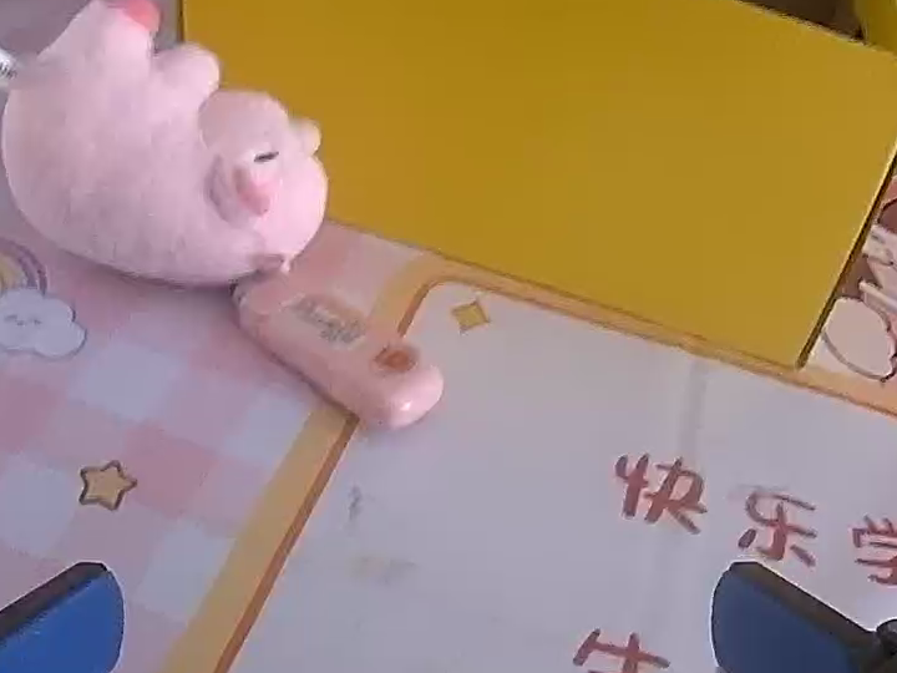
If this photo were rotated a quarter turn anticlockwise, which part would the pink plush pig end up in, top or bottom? Bottom
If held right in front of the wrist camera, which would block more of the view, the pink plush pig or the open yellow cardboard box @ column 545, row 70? The open yellow cardboard box
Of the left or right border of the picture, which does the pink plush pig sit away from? Right
